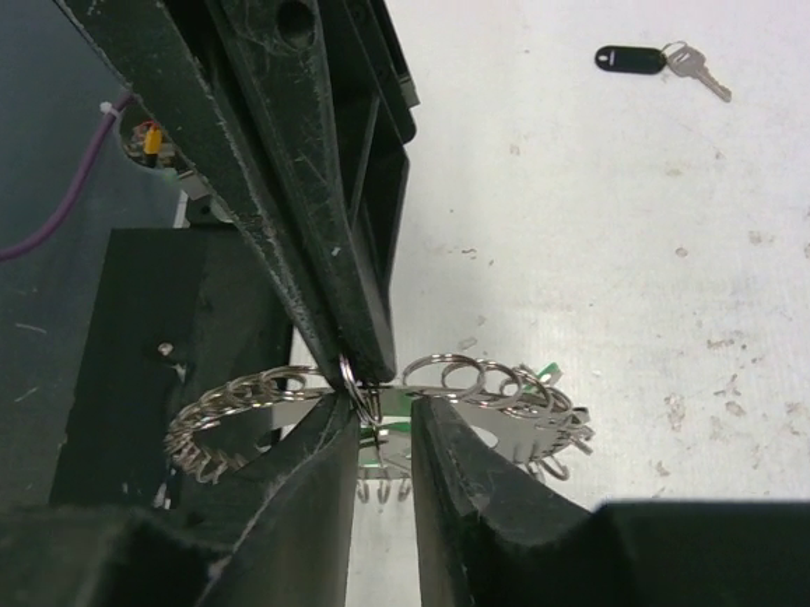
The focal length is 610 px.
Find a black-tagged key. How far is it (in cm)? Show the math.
Pixel: (620, 59)
Edges: (595, 60), (665, 60)
Span in pixels = 665 - 595 = 70 px
Real span ≈ 4.8 cm
Distance from the camera = focal length × real span / span in pixels = 610 × 4.8 / 70 = 41.8 cm
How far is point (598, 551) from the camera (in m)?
0.039
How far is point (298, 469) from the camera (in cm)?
9.5
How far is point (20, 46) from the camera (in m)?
0.494
